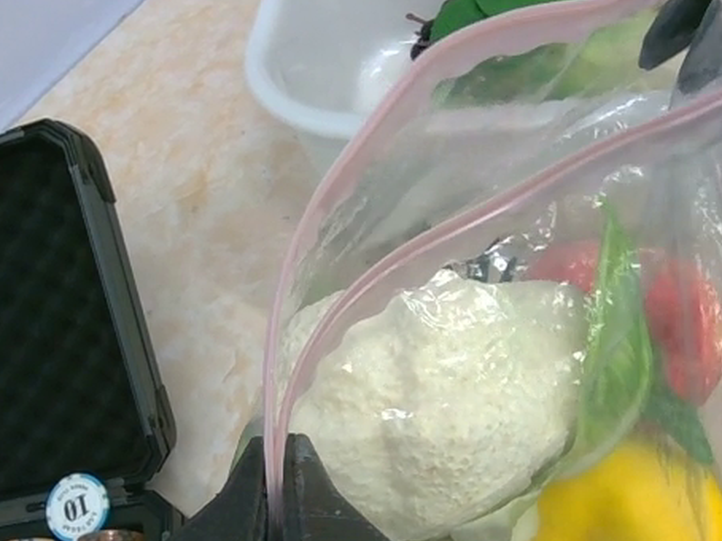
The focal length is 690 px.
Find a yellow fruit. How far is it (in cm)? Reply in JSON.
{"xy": [619, 535], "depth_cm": 19.6}
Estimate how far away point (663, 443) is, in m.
0.20
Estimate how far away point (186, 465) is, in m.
0.46
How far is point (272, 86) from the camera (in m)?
0.39
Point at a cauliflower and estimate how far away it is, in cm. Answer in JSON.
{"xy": [436, 404], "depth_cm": 15.8}
